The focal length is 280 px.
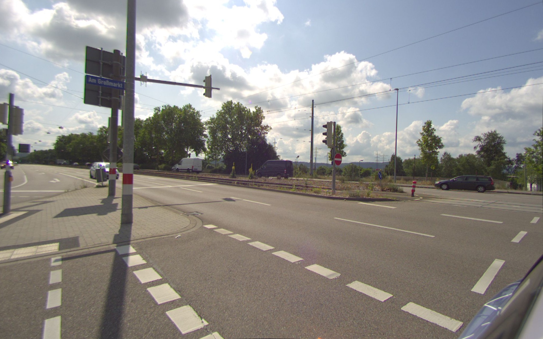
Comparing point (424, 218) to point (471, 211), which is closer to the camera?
point (424, 218)

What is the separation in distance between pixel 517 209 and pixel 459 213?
9.61 feet

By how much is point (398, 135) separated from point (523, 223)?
32172 mm

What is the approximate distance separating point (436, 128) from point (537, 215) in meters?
30.6

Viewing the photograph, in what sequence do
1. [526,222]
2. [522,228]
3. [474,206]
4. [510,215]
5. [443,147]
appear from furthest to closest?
[443,147] > [474,206] > [510,215] > [526,222] > [522,228]

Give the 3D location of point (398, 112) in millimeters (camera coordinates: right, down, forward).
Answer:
(17340, -6834, 37255)

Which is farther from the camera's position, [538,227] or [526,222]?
[526,222]

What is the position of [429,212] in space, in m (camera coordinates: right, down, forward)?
(5.15, 1.41, 8.95)

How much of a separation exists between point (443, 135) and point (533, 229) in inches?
1298

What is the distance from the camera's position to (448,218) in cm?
795

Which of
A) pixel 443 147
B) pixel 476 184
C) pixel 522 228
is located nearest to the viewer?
pixel 522 228

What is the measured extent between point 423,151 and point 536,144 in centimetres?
1071

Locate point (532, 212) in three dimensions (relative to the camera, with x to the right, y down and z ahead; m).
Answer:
(8.71, 1.46, 9.25)

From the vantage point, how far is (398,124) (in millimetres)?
37262

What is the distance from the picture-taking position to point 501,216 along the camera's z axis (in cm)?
841

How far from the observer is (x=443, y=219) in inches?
303

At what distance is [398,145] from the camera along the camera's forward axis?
3730cm

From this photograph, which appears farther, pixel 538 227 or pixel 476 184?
pixel 476 184

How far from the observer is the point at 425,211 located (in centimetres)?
911

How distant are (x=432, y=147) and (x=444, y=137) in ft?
5.94

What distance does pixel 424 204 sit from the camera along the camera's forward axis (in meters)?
10.8

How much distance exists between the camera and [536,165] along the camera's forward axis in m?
29.0

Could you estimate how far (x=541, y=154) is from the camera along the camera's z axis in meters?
28.8
